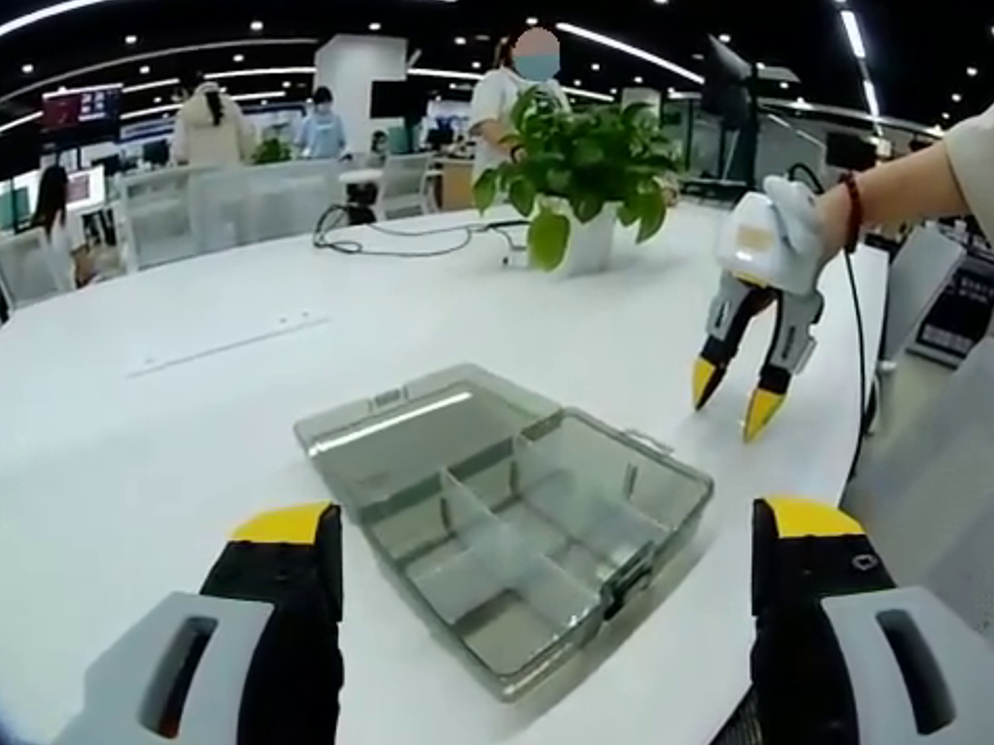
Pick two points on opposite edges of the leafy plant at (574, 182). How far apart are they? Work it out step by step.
Actual span ≈ 29.6 cm
Opposite edges: (487, 171), (665, 195)
Apparent span = sqrt((665 - 487)^2 + (195 - 171)^2) = 180 px
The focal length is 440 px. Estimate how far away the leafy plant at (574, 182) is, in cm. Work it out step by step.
Distance from the camera = focal length * actual span / apparent span = 440 * 29.6 / 180 = 72.4 cm
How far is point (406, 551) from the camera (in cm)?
21.7
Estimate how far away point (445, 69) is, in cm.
541.4
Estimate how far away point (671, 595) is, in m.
0.20
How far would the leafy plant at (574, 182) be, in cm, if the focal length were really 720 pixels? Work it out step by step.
Distance from the camera = focal length * actual span / apparent span = 720 * 29.6 / 180 = 118.4 cm
